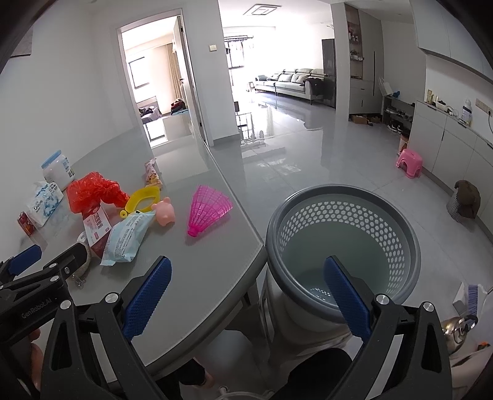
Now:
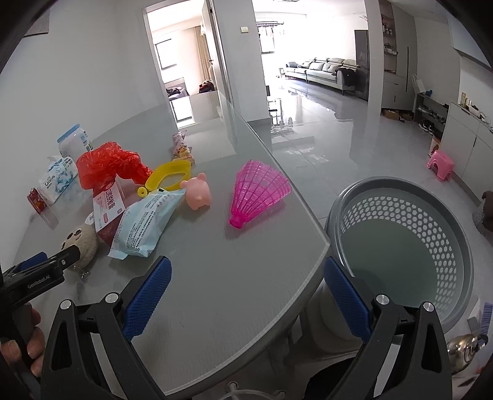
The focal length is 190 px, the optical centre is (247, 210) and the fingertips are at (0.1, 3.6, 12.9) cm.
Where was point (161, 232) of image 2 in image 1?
[139, 243]
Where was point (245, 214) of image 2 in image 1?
[198, 226]
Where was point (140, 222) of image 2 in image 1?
[123, 237]
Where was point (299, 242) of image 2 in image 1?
[239, 244]
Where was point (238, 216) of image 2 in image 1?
[193, 228]
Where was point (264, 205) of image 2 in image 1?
[212, 218]
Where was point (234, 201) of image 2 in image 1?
[190, 217]
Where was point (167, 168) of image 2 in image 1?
[141, 194]
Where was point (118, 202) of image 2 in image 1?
[105, 222]
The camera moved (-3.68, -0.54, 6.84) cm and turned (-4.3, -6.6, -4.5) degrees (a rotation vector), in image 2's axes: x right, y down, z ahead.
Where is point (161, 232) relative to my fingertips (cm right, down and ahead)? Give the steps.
Match in image 1: (139, 243)
Lens distortion: too large to triangulate
Depth by eye ≈ 20.7 cm
Right of the camera ≈ -10.2 cm
Down from the camera ≈ 2.6 cm
From the fingertips = (right, down, depth) - fingertips = (-10.2, 2.6, 20.7) - (0.1, 3.6, 12.9) = (-10.3, -1.0, 7.8) cm
Between the fingers? no
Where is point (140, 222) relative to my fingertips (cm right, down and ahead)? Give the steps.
Match in image 1: (123, 237)
Lens distortion: too large to triangulate
Depth by eye ≈ 17.9 cm
Right of the camera ≈ -11.4 cm
Down from the camera ≈ 1.4 cm
From the fingertips = (right, down, depth) - fingertips = (-11.4, 1.4, 17.9) - (0.1, 3.6, 12.9) = (-11.5, -2.2, 5.0) cm
Between the fingers? no
